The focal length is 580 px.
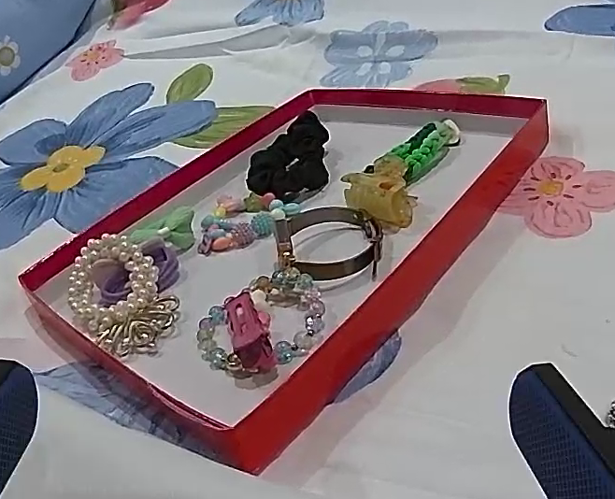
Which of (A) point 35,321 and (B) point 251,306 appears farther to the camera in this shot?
(A) point 35,321

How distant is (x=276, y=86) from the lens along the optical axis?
0.528 m

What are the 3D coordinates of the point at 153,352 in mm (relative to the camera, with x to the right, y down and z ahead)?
(-76, 53, 279)

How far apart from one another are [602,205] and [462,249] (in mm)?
86

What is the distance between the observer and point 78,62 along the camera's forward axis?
658 millimetres

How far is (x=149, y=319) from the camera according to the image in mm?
294

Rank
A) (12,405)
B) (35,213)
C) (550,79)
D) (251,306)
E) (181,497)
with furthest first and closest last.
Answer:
1. (35,213)
2. (550,79)
3. (251,306)
4. (181,497)
5. (12,405)

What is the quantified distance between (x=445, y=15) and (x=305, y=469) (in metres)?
0.453

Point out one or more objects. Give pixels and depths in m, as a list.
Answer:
- red tray [499,174]: 0.301 m

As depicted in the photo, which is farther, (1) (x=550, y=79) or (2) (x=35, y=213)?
(2) (x=35, y=213)

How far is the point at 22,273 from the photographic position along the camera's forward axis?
32.8 centimetres

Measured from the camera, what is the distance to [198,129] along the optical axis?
48.0 cm

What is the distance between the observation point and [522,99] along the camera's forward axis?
35.2 centimetres

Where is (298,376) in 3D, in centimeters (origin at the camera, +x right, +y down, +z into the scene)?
(-0.3, 4.6, 20.8)

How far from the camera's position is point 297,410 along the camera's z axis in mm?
211

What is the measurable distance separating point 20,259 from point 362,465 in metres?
0.286

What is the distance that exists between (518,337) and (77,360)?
220 mm

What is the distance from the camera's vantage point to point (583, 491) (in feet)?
0.269
